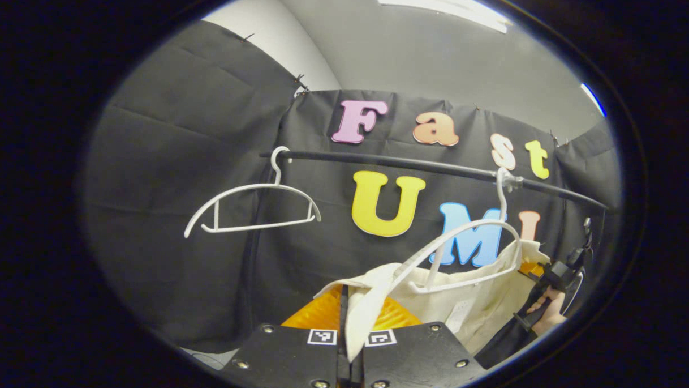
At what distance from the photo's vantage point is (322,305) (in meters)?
0.106

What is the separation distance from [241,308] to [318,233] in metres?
0.799

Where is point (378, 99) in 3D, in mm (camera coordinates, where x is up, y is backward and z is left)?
(601, -873, -186)

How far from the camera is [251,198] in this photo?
0.933 m

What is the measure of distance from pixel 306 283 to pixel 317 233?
1.061 feet

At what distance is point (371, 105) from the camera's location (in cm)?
87.2

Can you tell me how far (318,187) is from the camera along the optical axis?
89.9 centimetres

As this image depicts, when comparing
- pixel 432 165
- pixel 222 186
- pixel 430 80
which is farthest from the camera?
pixel 430 80

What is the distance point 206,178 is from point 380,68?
2.460 m

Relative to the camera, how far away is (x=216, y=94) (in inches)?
23.45

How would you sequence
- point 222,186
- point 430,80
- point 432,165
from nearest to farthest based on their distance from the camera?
point 432,165 → point 222,186 → point 430,80

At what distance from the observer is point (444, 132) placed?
714 millimetres

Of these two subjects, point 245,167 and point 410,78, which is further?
point 410,78

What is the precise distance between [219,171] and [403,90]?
2589mm

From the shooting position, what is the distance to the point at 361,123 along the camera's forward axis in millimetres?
879

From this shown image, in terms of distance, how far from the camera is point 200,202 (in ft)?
2.111

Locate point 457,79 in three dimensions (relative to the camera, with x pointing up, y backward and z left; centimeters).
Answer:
(161.9, -146.6, -137.8)

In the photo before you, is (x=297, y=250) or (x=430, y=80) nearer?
(x=297, y=250)

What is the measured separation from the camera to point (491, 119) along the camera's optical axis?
62.2cm

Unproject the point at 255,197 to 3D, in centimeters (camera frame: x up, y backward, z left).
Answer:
(-2.5, -96.0, 51.7)

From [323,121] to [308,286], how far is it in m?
1.053

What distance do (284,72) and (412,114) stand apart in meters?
0.954

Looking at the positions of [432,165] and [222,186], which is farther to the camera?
[222,186]
